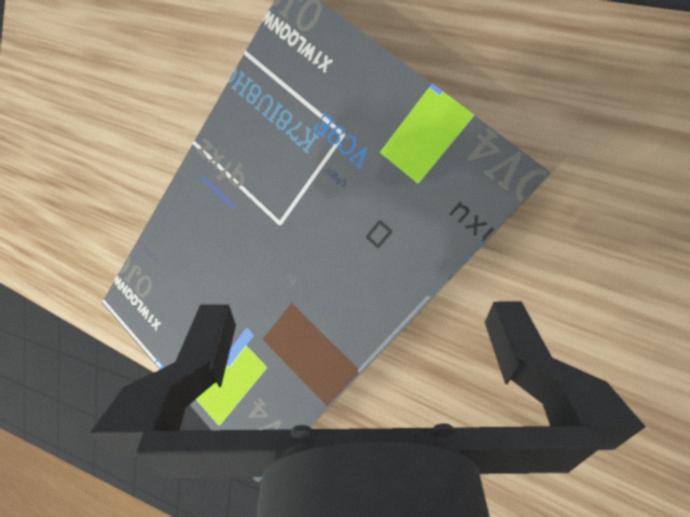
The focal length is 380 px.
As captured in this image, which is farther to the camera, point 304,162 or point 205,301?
point 205,301

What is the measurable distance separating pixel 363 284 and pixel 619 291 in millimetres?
111

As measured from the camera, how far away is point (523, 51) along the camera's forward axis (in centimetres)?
16.6

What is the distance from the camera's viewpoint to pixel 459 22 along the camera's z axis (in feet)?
0.57

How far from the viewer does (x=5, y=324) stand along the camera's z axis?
321 mm

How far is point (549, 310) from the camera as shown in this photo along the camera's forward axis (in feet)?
0.57

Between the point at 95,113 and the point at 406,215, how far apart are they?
0.752ft

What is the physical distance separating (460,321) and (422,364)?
0.03 m

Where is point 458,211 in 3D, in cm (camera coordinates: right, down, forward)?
(5.0, -2.0, 16.5)

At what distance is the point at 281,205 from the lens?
7.70 inches

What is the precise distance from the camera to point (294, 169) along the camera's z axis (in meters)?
0.19

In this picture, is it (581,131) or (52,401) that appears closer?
(581,131)

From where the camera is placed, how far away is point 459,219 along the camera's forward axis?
0.543 feet

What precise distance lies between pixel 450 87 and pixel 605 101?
2.52 inches

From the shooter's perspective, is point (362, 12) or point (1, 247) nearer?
point (362, 12)

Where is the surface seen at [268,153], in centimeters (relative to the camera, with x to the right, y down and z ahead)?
(-3.9, -5.4, 19.5)

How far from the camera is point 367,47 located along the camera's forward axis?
17.2 centimetres
